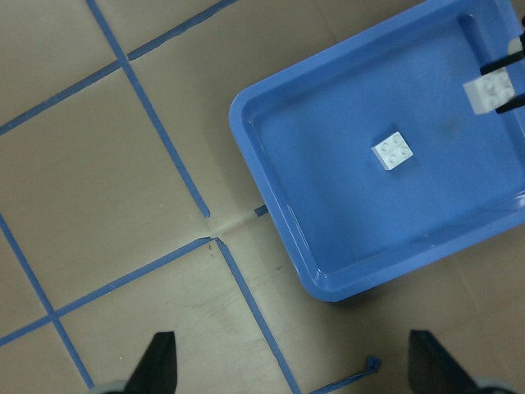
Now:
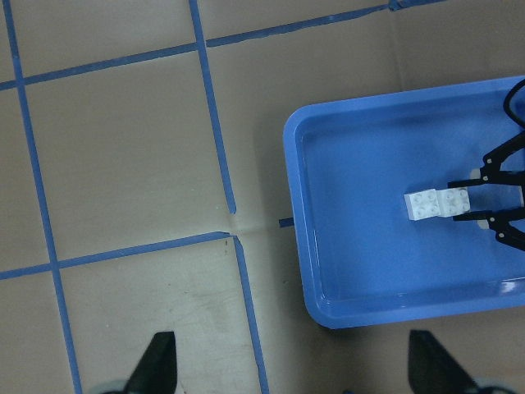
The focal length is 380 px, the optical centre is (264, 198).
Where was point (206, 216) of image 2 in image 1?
[182, 227]
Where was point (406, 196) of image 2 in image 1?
[373, 149]
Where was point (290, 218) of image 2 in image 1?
[264, 205]
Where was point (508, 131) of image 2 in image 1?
[456, 50]
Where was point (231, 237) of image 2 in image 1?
[213, 240]
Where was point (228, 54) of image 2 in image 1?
[153, 60]
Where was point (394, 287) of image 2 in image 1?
[388, 242]
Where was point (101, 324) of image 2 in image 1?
[115, 359]
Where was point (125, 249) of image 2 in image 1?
[115, 282]
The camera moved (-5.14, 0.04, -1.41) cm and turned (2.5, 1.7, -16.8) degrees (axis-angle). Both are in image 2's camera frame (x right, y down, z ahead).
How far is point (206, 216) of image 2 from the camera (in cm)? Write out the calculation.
Same point in image 1: (182, 227)
Lens distortion: small
With the camera's turn undone = (182, 227) rotated by (-2.5, -1.7, 16.8) degrees = (163, 217)
Shift in x = 163 - 206 = -43 px
Pixels from centre = 163 - 264 = -101 px
Depth = (focal length × move right - pixels from centre × move ahead) / shift = (380 × (-5.14) - (-101) × (-1.41)) / (-43) = (-1953.2 - 142.41) / (-43) = -2095.61 / (-43) = 48.7 cm
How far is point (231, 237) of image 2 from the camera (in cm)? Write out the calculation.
Same point in image 1: (213, 240)
Lens distortion: small
With the camera's turn undone = (213, 240) rotated by (-2.5, -1.7, 16.8) degrees = (189, 238)
Shift in x = 189 - 231 = -42 px
Pixels from centre = 189 - 264 = -75 px
Depth = (focal length × move right - pixels from centre × move ahead) / shift = (380 × (-5.14) - (-75) × (-1.41)) / (-42) = (-1953.2 - 105.75) / (-42) = -2058.95 / (-42) = 49.0 cm
